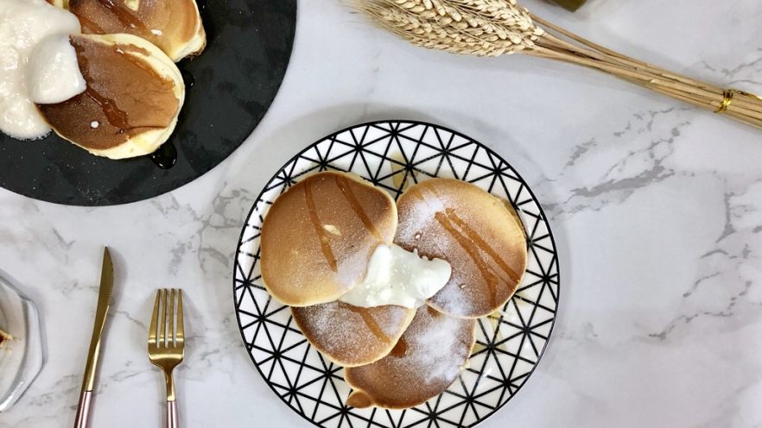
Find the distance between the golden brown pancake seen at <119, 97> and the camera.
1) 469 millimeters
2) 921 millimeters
1)
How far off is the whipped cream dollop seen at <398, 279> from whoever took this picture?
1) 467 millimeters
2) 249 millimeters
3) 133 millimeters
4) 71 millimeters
1)
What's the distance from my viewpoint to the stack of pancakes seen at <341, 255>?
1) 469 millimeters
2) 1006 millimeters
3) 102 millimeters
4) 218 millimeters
1)
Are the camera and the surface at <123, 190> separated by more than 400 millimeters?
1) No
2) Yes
2)
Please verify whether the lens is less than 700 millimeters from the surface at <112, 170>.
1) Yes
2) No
1)
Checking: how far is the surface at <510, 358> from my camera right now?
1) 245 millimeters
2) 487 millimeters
2)
